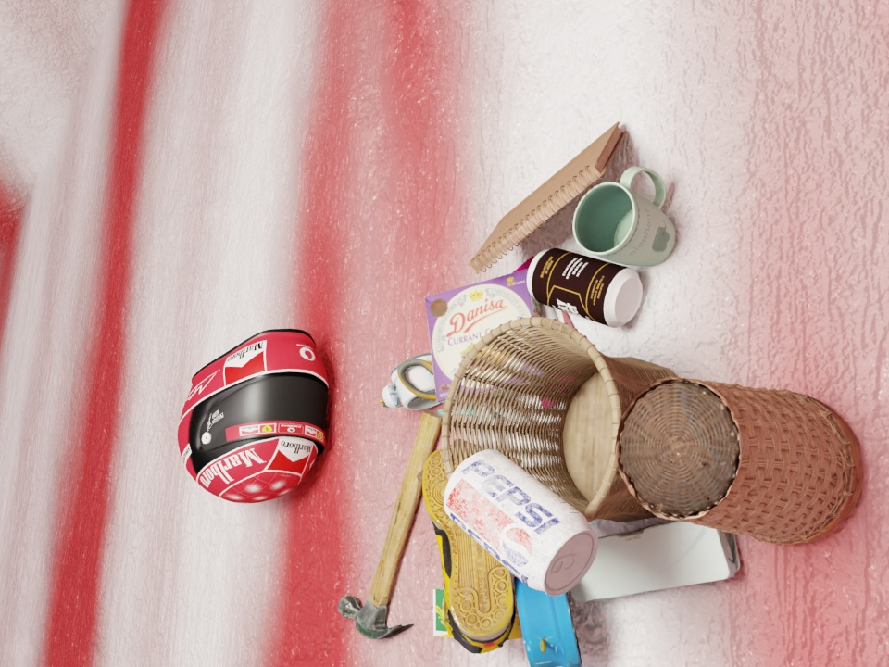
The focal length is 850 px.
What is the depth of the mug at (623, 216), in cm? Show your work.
Edge pixels: (572, 225), (674, 225)
Real span across the view ≈ 11.6 cm
Apparent span = 674 - 572 = 102 px
Depth = focal length × real span / apparent span = 850 × 11.6 / 102 = 96.7 cm
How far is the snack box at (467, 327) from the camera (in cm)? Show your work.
Edge pixels: (429, 342), (538, 309)
Real span across the view ≈ 14.4 cm
Apparent span = √((538 - 429)² + (342 - 309)²) = 114 px
Depth = focal length × real span / apparent span = 850 × 14.4 / 114 = 107.4 cm
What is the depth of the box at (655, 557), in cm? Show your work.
Edge pixels: (571, 591), (739, 564)
Real span across the view ≈ 18.3 cm
Apparent span = √((739 - 571)² + (591 - 564)²) = 170 px
Depth = focal length × real span / apparent span = 850 × 18.3 / 170 = 91.5 cm
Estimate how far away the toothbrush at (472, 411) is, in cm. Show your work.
Edge pixels: (438, 410), (499, 412)
Real span across the view ≈ 8.3 cm
Apparent span = √((499 - 438)² + (412 - 410)²) = 61 px
Depth = focal length × real span / apparent span = 850 × 8.3 / 61 = 115.7 cm
